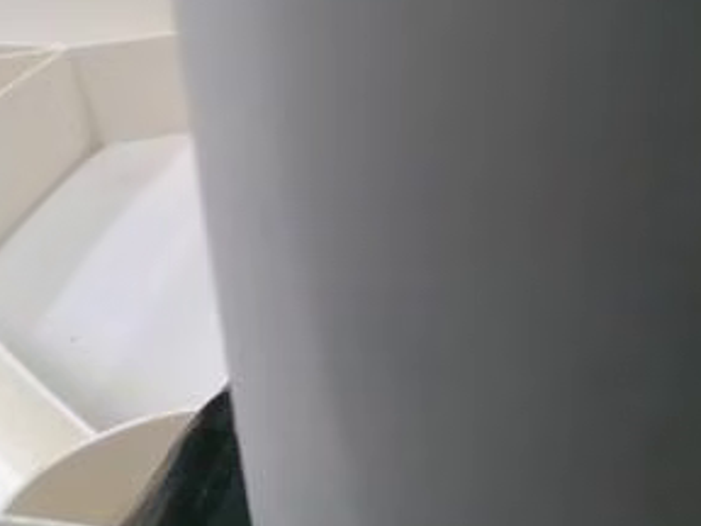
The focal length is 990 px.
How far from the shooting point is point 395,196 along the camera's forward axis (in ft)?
0.166

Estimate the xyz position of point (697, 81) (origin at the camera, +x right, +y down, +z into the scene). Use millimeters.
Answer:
(16, -8, 43)

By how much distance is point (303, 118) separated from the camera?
2.09 inches

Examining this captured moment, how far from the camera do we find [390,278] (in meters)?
0.052

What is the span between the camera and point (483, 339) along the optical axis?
0.051 meters

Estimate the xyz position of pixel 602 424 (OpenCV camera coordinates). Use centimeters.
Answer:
(1.3, 0.9, 5.1)

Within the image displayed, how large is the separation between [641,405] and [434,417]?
0.011 metres

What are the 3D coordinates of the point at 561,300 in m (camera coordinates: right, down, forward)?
(0.011, 0.002, 0.049)

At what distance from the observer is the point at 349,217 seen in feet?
0.173

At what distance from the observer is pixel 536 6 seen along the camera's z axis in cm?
4.4

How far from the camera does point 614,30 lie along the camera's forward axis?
0.143 feet

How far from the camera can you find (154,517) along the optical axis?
69mm

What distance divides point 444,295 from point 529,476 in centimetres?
1.1

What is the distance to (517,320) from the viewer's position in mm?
50
